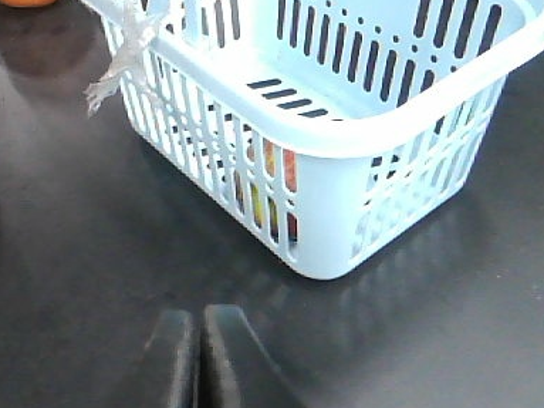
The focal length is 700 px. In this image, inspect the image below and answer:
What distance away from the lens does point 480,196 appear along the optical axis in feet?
1.654

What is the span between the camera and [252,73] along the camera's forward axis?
1.962 ft

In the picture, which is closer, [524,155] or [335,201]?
[335,201]

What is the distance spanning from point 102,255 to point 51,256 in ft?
0.116

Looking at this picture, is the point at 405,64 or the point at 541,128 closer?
the point at 405,64

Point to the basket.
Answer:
(398,154)

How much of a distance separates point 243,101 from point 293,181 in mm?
74

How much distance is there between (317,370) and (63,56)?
382mm

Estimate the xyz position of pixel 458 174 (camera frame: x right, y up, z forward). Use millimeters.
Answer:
(119, 19, 470)

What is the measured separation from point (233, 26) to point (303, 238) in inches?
10.35

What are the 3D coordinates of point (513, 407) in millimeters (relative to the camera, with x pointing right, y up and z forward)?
(128, -109, 400)

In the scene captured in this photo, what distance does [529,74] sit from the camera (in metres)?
0.598

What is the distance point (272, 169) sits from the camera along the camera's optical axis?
1.353 feet

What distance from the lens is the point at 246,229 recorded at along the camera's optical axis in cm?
48.4

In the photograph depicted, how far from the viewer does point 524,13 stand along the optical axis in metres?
0.410

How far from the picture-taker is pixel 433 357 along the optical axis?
41.9 centimetres

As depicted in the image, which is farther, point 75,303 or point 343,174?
point 75,303

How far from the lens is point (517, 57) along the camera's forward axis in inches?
14.96
